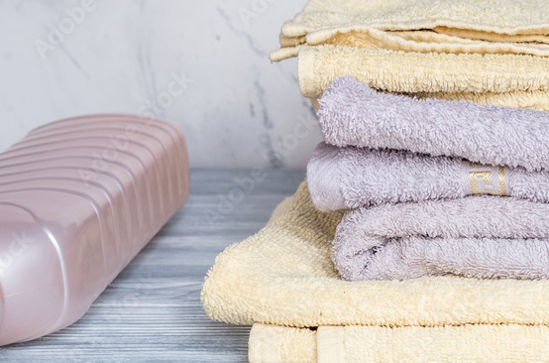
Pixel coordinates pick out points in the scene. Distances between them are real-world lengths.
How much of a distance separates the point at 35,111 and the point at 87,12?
163 millimetres

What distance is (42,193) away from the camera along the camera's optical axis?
2.38 feet

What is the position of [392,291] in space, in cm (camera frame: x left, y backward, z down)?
(-9, -60, 8)

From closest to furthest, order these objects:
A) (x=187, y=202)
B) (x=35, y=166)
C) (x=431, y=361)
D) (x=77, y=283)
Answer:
1. (x=431, y=361)
2. (x=77, y=283)
3. (x=35, y=166)
4. (x=187, y=202)

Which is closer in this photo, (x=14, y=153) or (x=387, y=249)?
(x=387, y=249)

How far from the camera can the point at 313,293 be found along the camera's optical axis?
604 mm

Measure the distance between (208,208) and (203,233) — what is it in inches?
3.2

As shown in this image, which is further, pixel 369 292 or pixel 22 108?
pixel 22 108

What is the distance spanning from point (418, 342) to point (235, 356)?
0.15 m

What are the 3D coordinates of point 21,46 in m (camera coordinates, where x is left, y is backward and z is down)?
(0.34, -1.17, -0.18)

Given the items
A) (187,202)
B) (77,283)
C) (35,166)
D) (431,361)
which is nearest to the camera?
(431,361)

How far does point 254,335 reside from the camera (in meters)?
0.62

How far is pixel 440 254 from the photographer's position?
617 millimetres

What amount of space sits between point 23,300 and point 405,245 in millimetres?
286

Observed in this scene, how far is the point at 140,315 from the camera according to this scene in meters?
0.74

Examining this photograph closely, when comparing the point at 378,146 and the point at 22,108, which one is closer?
the point at 378,146

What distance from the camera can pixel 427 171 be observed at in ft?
2.00

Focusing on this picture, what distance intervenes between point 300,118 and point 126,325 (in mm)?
484

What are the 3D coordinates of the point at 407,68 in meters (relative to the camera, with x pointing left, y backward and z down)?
(-0.10, -0.62, -0.08)

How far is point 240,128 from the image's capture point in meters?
1.15

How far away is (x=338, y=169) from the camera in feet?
2.04

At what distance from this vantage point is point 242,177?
112cm

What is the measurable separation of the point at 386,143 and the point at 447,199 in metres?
0.06
